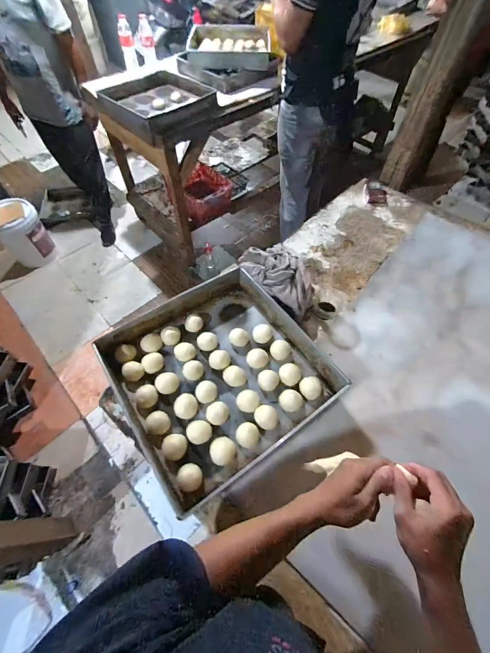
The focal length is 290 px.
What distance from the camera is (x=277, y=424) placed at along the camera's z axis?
62.5cm

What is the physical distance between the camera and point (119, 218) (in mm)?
2435

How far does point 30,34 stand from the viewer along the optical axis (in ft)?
4.831

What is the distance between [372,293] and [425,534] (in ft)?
2.087

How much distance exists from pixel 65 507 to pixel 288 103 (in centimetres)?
213.5

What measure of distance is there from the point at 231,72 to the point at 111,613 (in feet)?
6.768

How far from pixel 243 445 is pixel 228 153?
2.359 metres

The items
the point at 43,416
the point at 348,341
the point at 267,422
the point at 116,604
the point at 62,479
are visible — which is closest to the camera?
the point at 116,604

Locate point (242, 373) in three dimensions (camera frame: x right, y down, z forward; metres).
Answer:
(-0.007, 0.109, 0.678)

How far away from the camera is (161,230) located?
7.534 feet

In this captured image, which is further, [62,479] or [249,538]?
[62,479]

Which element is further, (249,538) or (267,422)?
(267,422)

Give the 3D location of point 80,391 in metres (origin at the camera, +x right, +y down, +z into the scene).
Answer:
(-0.951, 0.377, 1.683)

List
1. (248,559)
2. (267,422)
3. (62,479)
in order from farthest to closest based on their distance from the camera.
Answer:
(62,479) > (267,422) > (248,559)

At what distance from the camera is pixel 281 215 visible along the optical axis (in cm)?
185.1

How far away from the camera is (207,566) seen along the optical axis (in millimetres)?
374

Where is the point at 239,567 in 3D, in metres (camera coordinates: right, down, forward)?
(-0.007, 0.318, 0.384)

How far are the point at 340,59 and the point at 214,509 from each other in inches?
67.15

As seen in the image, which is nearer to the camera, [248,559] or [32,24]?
[248,559]

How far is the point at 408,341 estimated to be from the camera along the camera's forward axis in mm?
761

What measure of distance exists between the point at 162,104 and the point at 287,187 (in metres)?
0.763

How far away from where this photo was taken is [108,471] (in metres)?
1.425

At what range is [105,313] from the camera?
1961 millimetres
